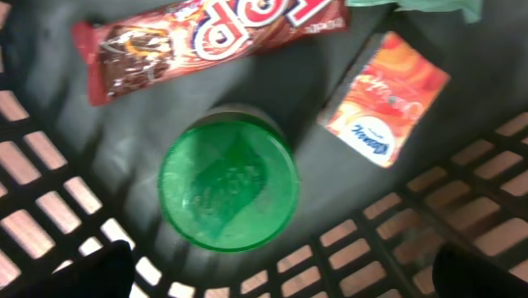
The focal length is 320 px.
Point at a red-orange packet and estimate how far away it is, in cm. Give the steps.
Pixel: (398, 85)
Edge pixels: (351, 146), (420, 53)
Span in the image = sqrt((420 - 351)^2 + (146 - 53)^2) = 116 px
True span: about 7.1 cm
Distance from the camera = focal length * true span / span in the image = 320 * 7.1 / 116 = 19.6 cm
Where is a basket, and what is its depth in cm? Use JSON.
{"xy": [498, 198], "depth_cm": 17.7}
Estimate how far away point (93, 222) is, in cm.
19.9
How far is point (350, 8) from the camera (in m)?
0.212
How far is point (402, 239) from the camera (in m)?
0.189
